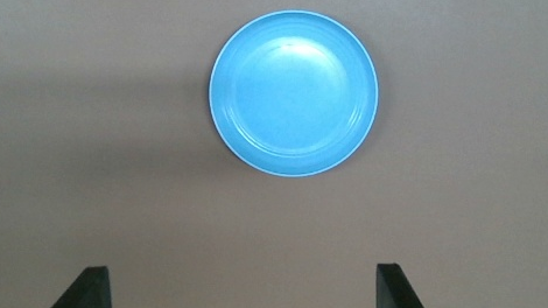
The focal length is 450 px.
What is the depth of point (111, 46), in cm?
54.6
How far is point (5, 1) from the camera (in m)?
0.54
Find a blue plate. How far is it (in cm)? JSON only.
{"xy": [295, 92], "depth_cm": 54.6}
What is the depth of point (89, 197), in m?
0.58
